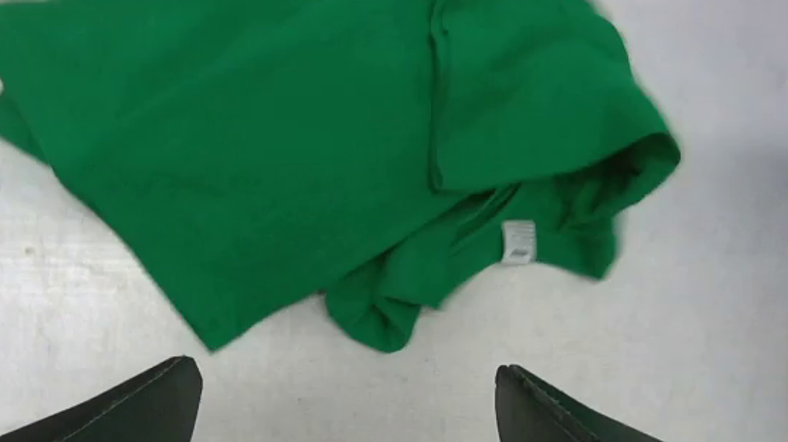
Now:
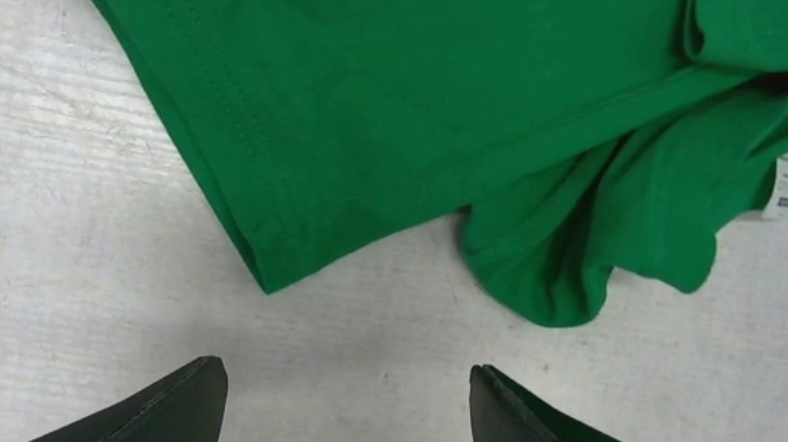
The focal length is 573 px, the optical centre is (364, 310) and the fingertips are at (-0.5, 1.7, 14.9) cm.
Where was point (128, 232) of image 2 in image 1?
[128, 334]
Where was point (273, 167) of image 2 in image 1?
[204, 277]
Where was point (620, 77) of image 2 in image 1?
[401, 205]
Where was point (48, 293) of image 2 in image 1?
[83, 377]
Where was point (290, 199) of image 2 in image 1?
[217, 294]
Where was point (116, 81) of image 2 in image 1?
[115, 251]
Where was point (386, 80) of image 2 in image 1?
[263, 223]
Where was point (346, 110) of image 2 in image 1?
[242, 242]
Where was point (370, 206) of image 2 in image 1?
[265, 293]
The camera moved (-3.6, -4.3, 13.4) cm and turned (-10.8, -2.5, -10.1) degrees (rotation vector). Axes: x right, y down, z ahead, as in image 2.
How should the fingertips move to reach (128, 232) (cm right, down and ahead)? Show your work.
In image 1: (128, 334)
Lens distortion: small
Corrected for the turn = (128, 334) rotated by (10.8, 2.5, 10.1) degrees = (162, 187)
Disparity in y = 187 - 232 = -45 px
Pixels from centre = 187 - 310 = -123 px
Depth = (focal length * move down - pixels from centre * move ahead) / disparity = (573 * (-4.3) - (-123) * 13.4) / (-45) = (-2463.9 - (-1648.2)) / (-45) = -815.7 / (-45) = 18.1 cm
Right of the camera = (x - centre x) * depth / focal length = (128 - 364) * 18.1 / 573 = -7.5 cm
Down from the camera = (y - centre y) * depth / focal length = (232 - 310) * 18.1 / 573 = -2.5 cm
Offset = (right, down, depth) - fingertips = (-7.5, -2.5, 18.1) - (-0.5, 1.7, 14.9) = (-7.0, -4.2, 3.2) cm
If I closed now, would that point be between the fingertips? no
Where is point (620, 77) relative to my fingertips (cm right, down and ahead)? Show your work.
In image 1: (401, 205)
Lens distortion: small
Corrected for the turn = (401, 205) rotated by (10.8, 2.5, 10.1) degrees = (458, 99)
Disparity in x = 458 - 620 = -162 px
Pixels from centre = 458 - 364 = 94 px
Depth = (focal length * move right - pixels from centre * move ahead) / disparity = (573 * (-3.6) - 94 * 13.4) / (-162) = (-2062.8 - 1259.6) / (-162) = -3322.4 / (-162) = 20.5 cm
Right of the camera ≈ 9.3 cm
Down from the camera ≈ -8.5 cm
Offset = (right, down, depth) - fingertips = (9.3, -8.5, 20.5) - (-0.5, 1.7, 14.9) = (9.8, -10.2, 5.6) cm
If I closed now, would that point be between the fingertips? no
